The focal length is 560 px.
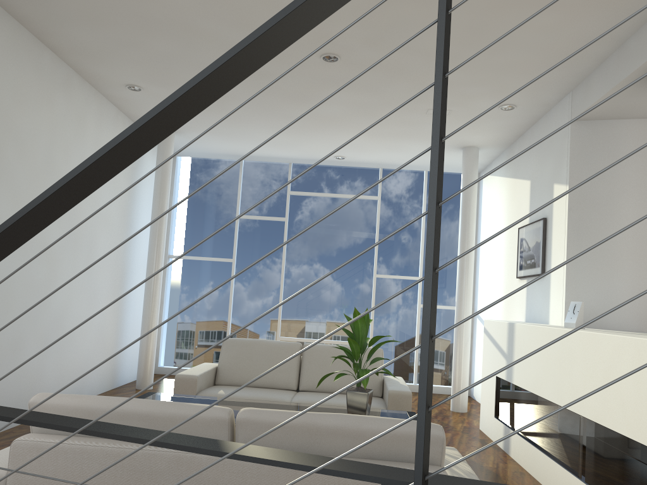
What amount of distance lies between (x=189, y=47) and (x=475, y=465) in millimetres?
3052

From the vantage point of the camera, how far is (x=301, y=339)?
607cm

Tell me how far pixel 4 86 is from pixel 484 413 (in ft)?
12.6

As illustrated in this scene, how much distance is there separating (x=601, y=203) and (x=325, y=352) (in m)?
2.21

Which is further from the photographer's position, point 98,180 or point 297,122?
point 297,122

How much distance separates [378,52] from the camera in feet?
11.0

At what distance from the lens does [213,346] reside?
0.62 meters

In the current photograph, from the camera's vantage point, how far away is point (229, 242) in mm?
6199

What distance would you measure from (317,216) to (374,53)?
2963mm

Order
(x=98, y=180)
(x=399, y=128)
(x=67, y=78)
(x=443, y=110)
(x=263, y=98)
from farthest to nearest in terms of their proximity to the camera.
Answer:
(x=399, y=128) → (x=263, y=98) → (x=67, y=78) → (x=98, y=180) → (x=443, y=110)

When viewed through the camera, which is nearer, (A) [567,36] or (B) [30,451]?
(B) [30,451]

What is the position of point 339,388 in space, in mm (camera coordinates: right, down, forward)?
(120, 977, 4179)

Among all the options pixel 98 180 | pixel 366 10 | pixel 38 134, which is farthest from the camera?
pixel 38 134

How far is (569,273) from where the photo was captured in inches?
143

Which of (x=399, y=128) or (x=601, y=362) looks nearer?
(x=601, y=362)

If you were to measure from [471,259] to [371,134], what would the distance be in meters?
1.43

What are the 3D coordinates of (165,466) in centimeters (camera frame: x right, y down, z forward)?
(-45, 60, 161)

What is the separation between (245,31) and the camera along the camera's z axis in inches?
126

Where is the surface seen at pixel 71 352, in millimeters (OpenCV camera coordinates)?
(-1875, 705, 4160)

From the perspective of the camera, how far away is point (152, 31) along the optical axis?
326 cm

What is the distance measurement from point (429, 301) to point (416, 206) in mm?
5754

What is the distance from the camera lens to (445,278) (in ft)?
20.0

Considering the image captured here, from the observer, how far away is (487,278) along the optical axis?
5.53 metres
